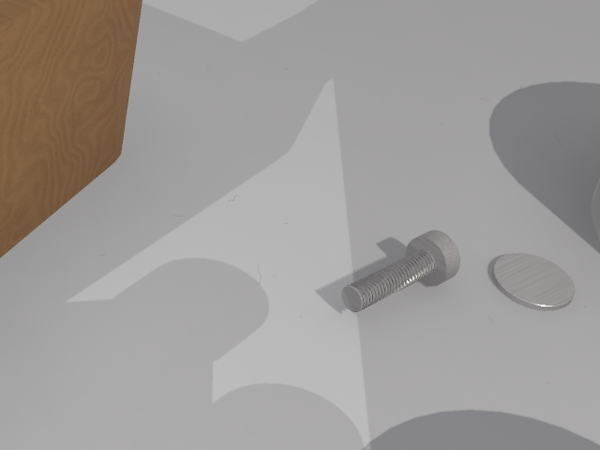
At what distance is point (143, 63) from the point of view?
0.432m

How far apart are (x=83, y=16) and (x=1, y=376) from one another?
0.096 m

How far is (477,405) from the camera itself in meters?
0.323

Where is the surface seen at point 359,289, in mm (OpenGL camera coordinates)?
(16, -17, -334)

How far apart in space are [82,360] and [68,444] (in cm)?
2.9

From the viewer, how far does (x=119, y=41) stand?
13.69 inches

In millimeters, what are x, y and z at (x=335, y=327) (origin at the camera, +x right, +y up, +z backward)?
(10, -28, -337)

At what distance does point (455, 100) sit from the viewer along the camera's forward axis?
17.98 inches

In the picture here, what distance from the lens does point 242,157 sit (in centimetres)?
39.6

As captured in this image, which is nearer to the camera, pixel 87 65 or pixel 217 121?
pixel 87 65

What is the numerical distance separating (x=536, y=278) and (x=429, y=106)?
0.101 metres

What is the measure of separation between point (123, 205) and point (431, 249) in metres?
0.091

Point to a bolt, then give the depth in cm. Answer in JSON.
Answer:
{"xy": [419, 265], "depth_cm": 35.0}

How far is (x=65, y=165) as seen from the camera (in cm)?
34.7

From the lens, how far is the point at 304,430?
0.302m

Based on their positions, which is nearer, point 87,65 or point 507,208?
point 87,65

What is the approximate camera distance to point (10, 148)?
1.025ft
